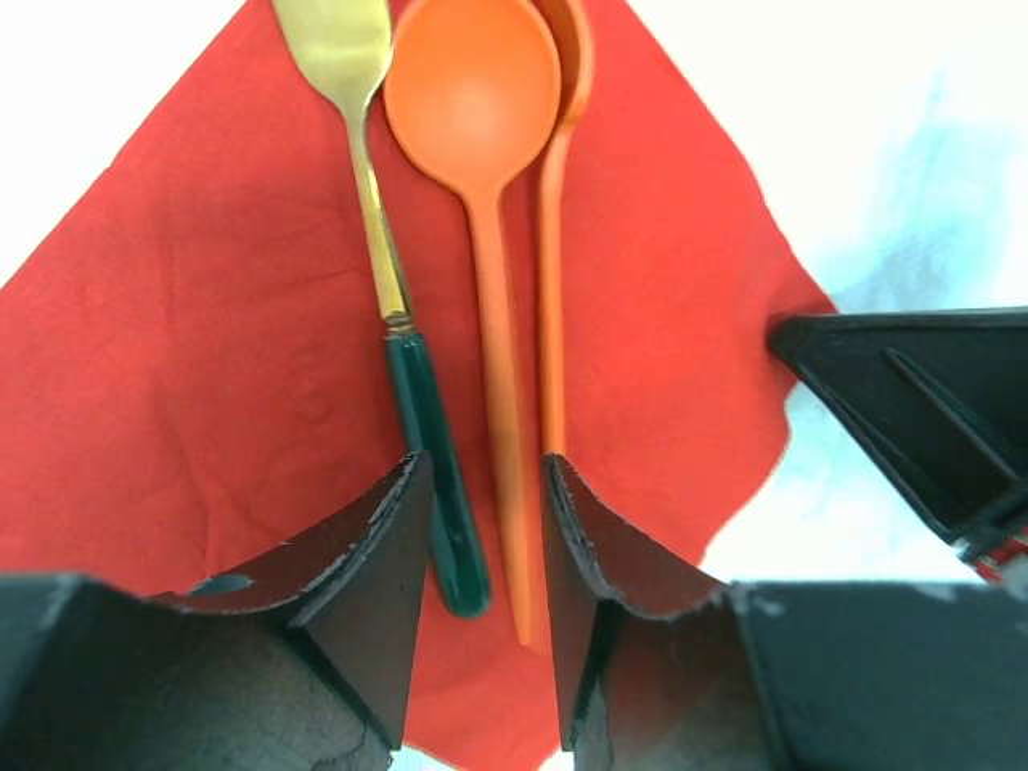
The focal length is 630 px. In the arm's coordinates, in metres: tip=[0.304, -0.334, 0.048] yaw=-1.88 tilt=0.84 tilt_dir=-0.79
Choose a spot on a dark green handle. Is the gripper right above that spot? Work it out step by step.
Dark green handle: at (458, 554)
Spot straight below the gripper: (454, 443)
Error right in the picture ≈ 0.001 m
Error up in the picture ≈ -0.031 m
Picture right, in the arm's axes = (cos(yaw), sin(yaw)) = (cos(-1.88), sin(-1.88)) = (-0.304, -0.953)
Picture up, in the arm's axes = (-sin(yaw), cos(yaw)) = (0.953, -0.304)
Move = error right · picture right + error up · picture up = 0.001 · (-0.304, -0.953) + (-0.031) · (0.953, -0.304) = (-0.030, 0.008) m
Target = tip + move = (0.304, -0.334) + (-0.030, 0.008) = (0.274, -0.326) m
Length of the move = √((-0.030)² + 0.008²) = 0.031 m
Lined up (within 0.02 m)? 0.031 ≥ 0.02, so no
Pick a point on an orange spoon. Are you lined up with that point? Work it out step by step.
Orange spoon: at (473, 84)
Spot straight below the gripper: (454, 443)
Error right in the picture ≈ 0.002 m
Error up in the picture ≈ 0.089 m
Picture right, in the arm's axes = (cos(yaw), sin(yaw)) = (cos(-1.88), sin(-1.88)) = (-0.304, -0.953)
Picture up, in the arm's axes = (-sin(yaw), cos(yaw)) = (0.953, -0.304)
Move = error right · picture right + error up · picture up = 0.002 · (-0.304, -0.953) + 0.089 · (0.953, -0.304) = (0.084, -0.029) m
Target = tip + move = (0.304, -0.334) + (0.084, -0.029) = (0.388, -0.363) m
Length of the move = √(0.084² + (-0.029)²) = 0.089 m
Lined up (within 0.02 m)? 0.089 ≥ 0.02, so no
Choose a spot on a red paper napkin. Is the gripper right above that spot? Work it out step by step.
Red paper napkin: at (198, 400)
Spot straight below the gripper: (454, 443)
Error right in the picture ≈ -0.061 m
Error up in the picture ≈ 0.016 m
Picture right, in the arm's axes = (cos(yaw), sin(yaw)) = (cos(-1.88), sin(-1.88)) = (-0.304, -0.953)
Picture up, in the arm's axes = (-sin(yaw), cos(yaw)) = (0.953, -0.304)
Move = error right · picture right + error up · picture up = -0.061 · (-0.304, -0.953) + 0.016 · (0.953, -0.304) = (0.034, 0.053) m
Target = tip + move = (0.304, -0.334) + (0.034, 0.053) = (0.338, -0.281) m
Length of the move = √(0.034² + 0.053²) = 0.063 m
Lined up (within 0.02 m)? 0.063 ≥ 0.02, so no
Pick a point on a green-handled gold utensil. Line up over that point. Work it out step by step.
Green-handled gold utensil: at (338, 39)
Spot straight below the gripper: (454, 443)
Error right in the picture ≈ -0.028 m
Error up in the picture ≈ 0.095 m
Picture right, in the arm's axes = (cos(yaw), sin(yaw)) = (cos(-1.88), sin(-1.88)) = (-0.304, -0.953)
Picture up, in the arm's axes = (-sin(yaw), cos(yaw)) = (0.953, -0.304)
Move = error right · picture right + error up · picture up = -0.028 · (-0.304, -0.953) + 0.095 · (0.953, -0.304) = (0.099, -0.002) m
Target = tip + move = (0.304, -0.334) + (0.099, -0.002) = (0.403, -0.336) m
Length of the move = √(0.099² + (-0.002)²) = 0.099 m
Lined up already (within 0.02 m)? 0.099 ≥ 0.02, so no
